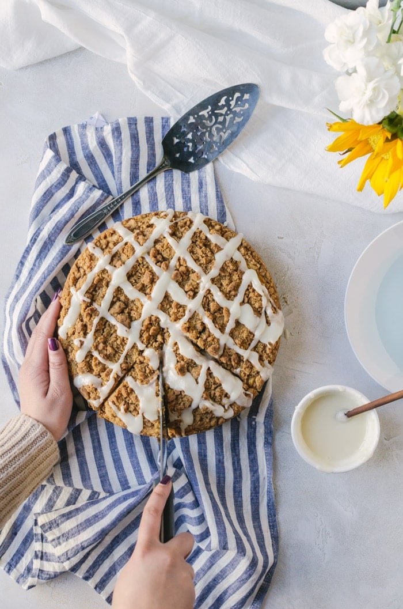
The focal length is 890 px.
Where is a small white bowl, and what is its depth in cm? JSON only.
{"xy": [345, 405], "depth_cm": 91.1}
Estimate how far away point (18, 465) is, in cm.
91.2
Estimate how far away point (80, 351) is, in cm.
89.7
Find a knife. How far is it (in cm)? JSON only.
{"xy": [163, 441], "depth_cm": 90.7}
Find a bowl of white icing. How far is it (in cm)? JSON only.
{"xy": [334, 429], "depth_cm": 91.5}
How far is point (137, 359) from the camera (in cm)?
89.4
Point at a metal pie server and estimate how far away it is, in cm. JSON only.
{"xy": [189, 145], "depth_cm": 94.5}
